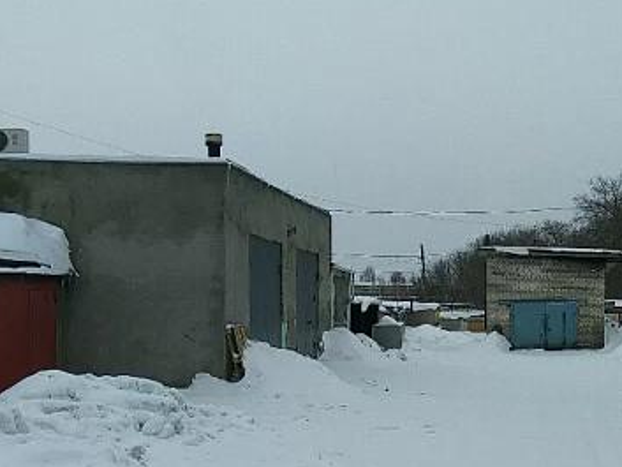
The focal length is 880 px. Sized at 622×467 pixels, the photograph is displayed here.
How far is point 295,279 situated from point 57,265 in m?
6.96

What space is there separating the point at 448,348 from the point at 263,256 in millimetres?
24741

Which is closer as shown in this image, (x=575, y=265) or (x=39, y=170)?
(x=39, y=170)

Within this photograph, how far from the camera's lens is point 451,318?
6252 centimetres

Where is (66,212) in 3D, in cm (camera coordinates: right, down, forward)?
(-440, -34, 1628)

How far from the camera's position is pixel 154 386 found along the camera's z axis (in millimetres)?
10598

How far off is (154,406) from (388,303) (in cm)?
5643

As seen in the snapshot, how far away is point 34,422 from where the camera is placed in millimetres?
7968

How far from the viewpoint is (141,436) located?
8.59 metres

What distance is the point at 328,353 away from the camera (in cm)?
2381

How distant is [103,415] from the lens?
28.7 feet

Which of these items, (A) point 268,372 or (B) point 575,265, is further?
(B) point 575,265

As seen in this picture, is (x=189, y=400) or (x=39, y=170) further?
(x=39, y=170)

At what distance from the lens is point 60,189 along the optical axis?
1631 centimetres

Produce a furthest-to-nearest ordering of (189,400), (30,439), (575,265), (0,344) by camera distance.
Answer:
1. (575,265)
2. (0,344)
3. (189,400)
4. (30,439)

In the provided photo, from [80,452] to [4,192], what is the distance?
33.7ft

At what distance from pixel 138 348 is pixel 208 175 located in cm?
329

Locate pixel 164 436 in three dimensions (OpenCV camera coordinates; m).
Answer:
(-1.49, 2.07, 8.89)

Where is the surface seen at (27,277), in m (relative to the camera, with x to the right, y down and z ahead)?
(-4.69, 0.76, 14.86)

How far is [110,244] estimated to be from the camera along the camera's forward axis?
52.6ft

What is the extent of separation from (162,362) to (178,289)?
4.27 feet

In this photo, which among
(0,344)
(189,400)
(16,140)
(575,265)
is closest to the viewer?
(189,400)

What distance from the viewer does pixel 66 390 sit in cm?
930
